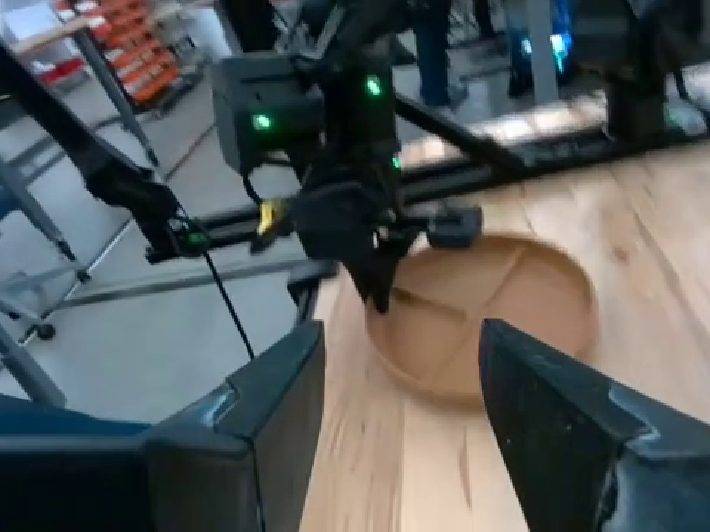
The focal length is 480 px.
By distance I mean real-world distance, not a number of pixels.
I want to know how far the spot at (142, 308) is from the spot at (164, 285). 14.7 cm
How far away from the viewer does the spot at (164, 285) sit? 222.9 cm
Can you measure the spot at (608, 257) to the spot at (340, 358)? 24.8 cm
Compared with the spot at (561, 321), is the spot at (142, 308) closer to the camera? no
